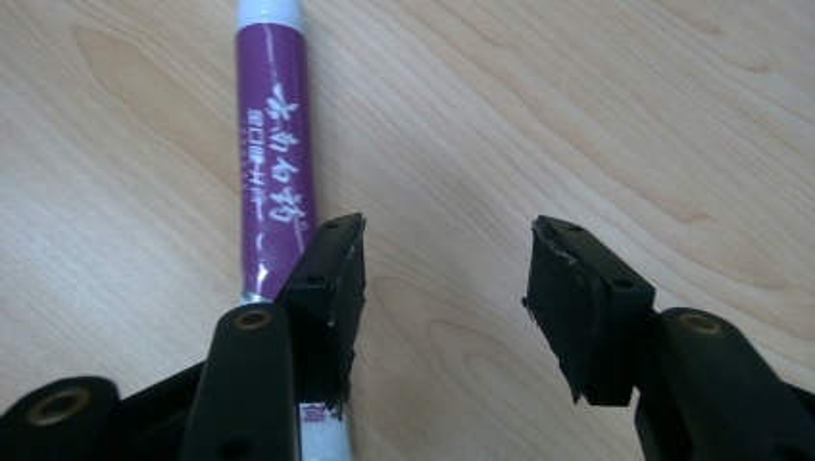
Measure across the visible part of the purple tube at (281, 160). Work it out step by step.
Actual size ≈ 2.6 cm
Opposite edges: (241, 162), (310, 160)
Apparent size = sqrt((310 - 241)^2 + (162 - 160)^2) = 69 px
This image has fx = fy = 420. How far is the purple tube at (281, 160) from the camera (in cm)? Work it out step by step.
Depth = focal length * actual size / apparent size = 420 * 2.6 / 69 = 15.8 cm
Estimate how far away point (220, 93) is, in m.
0.187
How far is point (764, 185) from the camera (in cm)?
21.3
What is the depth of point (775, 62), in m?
0.229
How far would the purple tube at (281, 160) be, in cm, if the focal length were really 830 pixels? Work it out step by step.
Depth = focal length * actual size / apparent size = 830 * 2.6 / 69 = 31.3 cm
